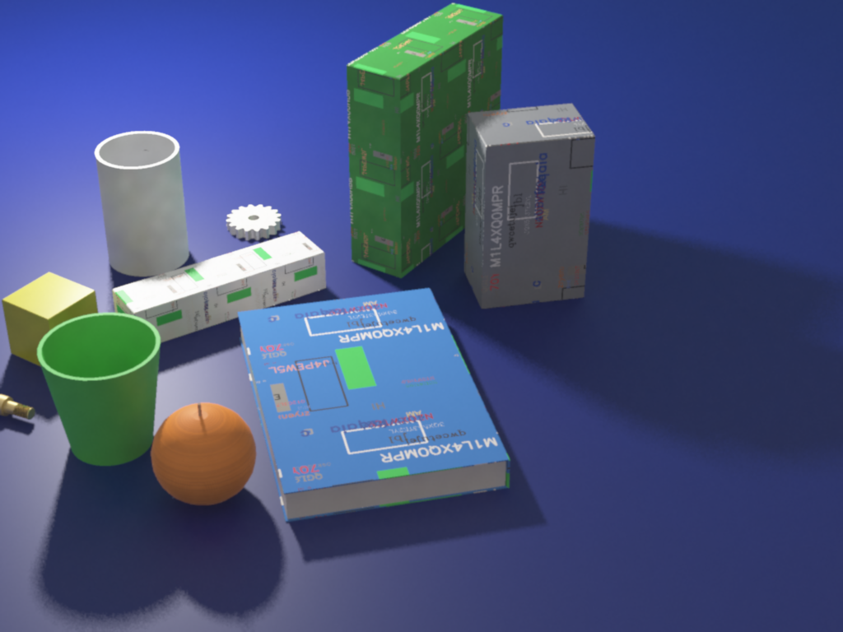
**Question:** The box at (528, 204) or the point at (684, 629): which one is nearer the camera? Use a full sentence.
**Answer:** Measured from the camera, the closer of the box at (528, 204) and the point at (684, 629) is the point at (684, 629).

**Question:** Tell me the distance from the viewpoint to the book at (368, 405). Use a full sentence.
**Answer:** From where the picture was taken, the book at (368, 405) is about 1.153 m away.

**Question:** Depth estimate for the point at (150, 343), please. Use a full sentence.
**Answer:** The range from the camera to the point at (150, 343) is 1.136 m.

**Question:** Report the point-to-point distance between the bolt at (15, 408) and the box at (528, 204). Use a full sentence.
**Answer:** A straight line from the bolt at (15, 408) to the box at (528, 204) would be 0.450 m long.

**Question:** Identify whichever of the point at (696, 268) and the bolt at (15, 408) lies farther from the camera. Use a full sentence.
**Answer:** Of the pair the point at (696, 268) and the bolt at (15, 408), the one farther out is the point at (696, 268).

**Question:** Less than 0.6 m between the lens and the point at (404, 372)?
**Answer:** no

